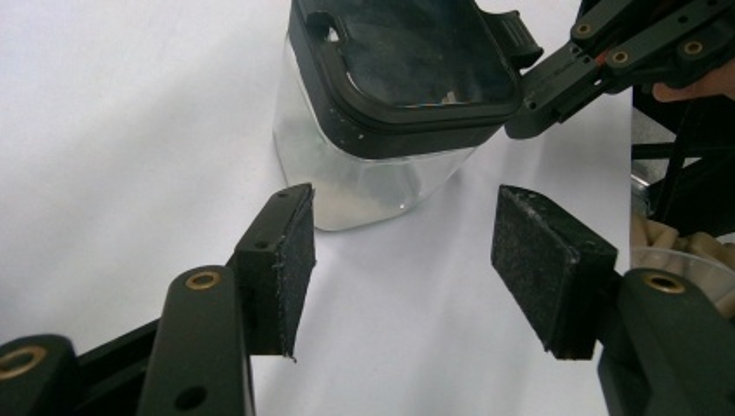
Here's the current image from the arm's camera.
The camera's distance to the spot at <396, 345> comes out to 17.0 centimetres.
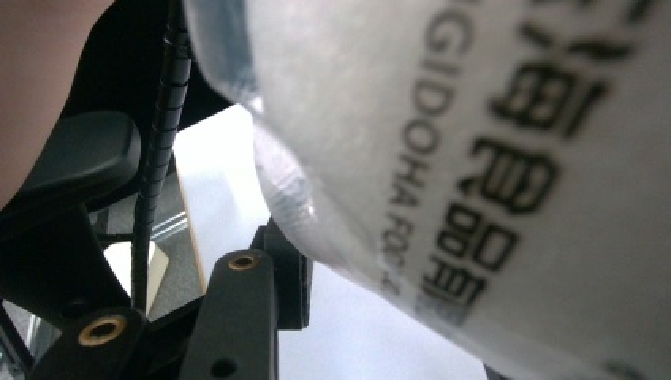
The camera's distance to the spot at <60, 284> comes out to 27.5 centimetres.
